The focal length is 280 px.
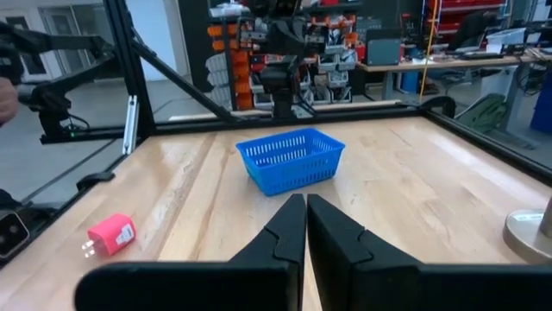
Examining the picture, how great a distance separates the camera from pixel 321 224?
0.080 meters

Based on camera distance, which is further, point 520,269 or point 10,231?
point 10,231

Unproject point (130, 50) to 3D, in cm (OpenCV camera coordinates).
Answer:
(-33.8, -24.4, 63.8)

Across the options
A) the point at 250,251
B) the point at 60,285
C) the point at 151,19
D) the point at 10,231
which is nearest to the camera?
the point at 250,251

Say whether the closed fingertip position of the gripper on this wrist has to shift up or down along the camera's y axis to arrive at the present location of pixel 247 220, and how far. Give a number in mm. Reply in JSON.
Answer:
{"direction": "down", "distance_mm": 68}

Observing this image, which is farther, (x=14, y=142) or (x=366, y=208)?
(x=14, y=142)

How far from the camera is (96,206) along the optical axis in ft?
1.428

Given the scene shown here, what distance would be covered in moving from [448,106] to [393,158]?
33.6 cm

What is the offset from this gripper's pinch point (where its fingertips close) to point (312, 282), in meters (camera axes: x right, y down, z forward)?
(0.025, 0.109, 0.173)

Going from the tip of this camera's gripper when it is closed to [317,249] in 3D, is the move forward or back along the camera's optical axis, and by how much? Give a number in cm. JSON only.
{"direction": "back", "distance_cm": 2.4}

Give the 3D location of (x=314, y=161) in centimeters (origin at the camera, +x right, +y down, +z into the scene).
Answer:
(5.7, 0.7, 43.4)

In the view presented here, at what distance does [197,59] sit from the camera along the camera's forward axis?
3.502 meters

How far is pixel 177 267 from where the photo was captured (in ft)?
0.114

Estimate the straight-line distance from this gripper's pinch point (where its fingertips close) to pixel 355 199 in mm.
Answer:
317

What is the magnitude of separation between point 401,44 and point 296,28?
1.851 meters

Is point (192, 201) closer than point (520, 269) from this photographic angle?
No

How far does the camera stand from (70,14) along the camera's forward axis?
13.194 ft

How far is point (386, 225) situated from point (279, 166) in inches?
6.51

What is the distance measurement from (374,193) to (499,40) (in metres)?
2.660

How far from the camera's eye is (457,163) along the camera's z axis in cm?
48.0

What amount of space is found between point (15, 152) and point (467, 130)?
407.7cm

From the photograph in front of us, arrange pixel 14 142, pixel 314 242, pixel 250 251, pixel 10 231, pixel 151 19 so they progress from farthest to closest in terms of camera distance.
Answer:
pixel 151 19, pixel 14 142, pixel 10 231, pixel 314 242, pixel 250 251

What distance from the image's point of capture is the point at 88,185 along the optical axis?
500 mm

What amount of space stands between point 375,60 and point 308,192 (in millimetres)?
1943

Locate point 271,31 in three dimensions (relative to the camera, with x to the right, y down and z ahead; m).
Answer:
(-0.011, -0.226, 0.503)

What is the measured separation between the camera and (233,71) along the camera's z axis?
2.422 m

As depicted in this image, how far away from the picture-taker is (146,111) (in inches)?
27.49
